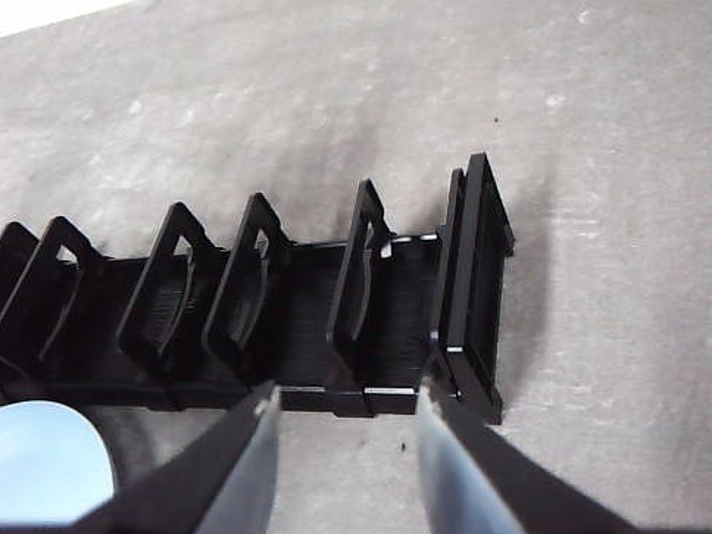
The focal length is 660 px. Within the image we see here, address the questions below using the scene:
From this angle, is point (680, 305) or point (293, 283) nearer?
point (680, 305)

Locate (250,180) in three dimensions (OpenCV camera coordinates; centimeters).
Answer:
(-8.4, -6.9, 52.9)

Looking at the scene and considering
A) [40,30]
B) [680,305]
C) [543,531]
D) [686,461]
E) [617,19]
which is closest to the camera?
[543,531]

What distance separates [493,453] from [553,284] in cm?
29.3

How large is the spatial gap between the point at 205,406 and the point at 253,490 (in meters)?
0.322

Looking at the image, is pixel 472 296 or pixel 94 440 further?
pixel 94 440

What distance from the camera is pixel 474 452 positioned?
0.098 metres

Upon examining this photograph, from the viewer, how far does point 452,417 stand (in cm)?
11.1

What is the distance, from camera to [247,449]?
99 mm

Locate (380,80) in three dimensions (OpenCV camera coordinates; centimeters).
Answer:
(2.0, -15.2, 54.0)

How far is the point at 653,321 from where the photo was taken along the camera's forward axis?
34.2 cm

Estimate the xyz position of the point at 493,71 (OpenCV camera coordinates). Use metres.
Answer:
(0.102, -0.145, 0.494)

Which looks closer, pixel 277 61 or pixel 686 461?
pixel 686 461

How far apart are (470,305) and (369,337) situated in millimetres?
97

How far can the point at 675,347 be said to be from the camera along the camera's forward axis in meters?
0.330

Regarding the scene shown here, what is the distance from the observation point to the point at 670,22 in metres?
0.455

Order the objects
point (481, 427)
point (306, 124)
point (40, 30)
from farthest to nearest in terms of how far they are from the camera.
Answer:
point (40, 30) > point (306, 124) > point (481, 427)

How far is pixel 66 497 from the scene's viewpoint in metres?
0.417

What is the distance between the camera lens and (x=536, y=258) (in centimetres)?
39.0

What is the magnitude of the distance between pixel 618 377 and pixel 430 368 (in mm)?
93

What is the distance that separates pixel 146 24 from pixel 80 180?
0.771ft

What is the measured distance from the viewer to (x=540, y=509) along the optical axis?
0.083m

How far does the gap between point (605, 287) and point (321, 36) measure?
0.371 meters
